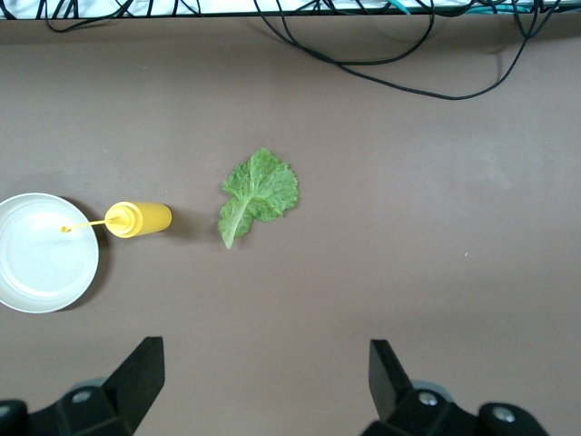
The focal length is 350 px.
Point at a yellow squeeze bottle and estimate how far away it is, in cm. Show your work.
Location: (141, 219)
Endpoints: (116, 203), (116, 235)
Size in pixels = 235 - 203 = 32 px
Actual size ≈ 4.2 cm
Distance = focal length * actual size / size in pixels = 350 * 4.2 / 32 = 45.9 cm
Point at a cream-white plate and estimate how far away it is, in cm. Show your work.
Location: (41, 253)
Endpoints: (49, 194), (49, 312)
Size in pixels = 312 - 194 = 118 px
Actual size ≈ 19.4 cm
Distance = focal length * actual size / size in pixels = 350 * 19.4 / 118 = 57.5 cm
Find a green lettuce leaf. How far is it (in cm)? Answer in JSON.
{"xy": [259, 194], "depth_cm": 58.5}
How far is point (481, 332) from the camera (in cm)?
62.2
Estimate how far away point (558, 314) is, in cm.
62.5
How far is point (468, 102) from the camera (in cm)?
61.5
